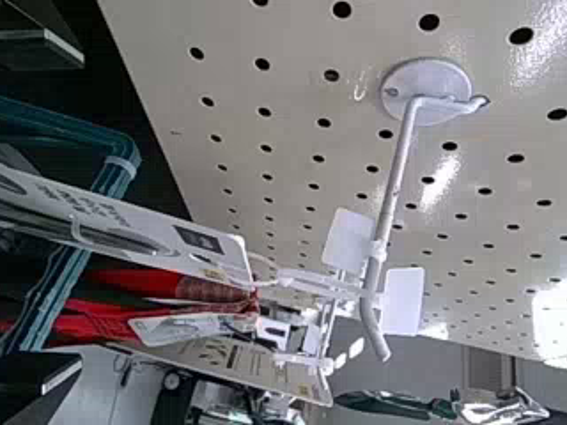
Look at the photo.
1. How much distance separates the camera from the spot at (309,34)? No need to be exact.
Estimated at 14 cm.
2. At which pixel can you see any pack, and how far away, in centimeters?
(101,220), 11 cm
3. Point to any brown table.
I can't see the brown table here.
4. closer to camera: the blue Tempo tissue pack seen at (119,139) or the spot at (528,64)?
The camera can't see the blue Tempo tissue pack from here.
